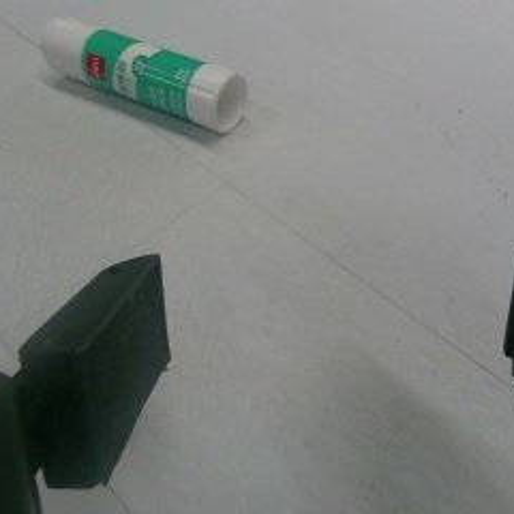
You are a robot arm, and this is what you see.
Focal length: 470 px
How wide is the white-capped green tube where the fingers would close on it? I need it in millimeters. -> 23 millimetres.
